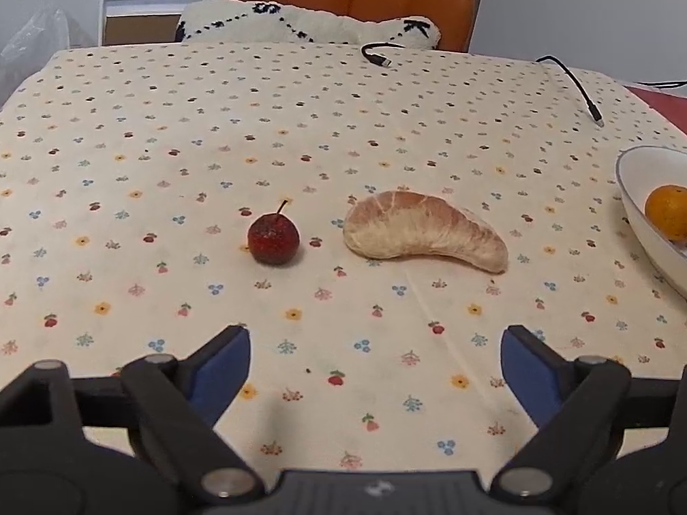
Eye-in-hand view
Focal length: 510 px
Question: If I poke the right side of the small red fruit at (272, 236), as seen in the image, does it move closer to the orange at (673, 209)?
Answer: no

Question: If the gripper drifted off the orange at (673, 209) and ended up over the small red fruit at (272, 236), which way did it drift, right or left?
Answer: left

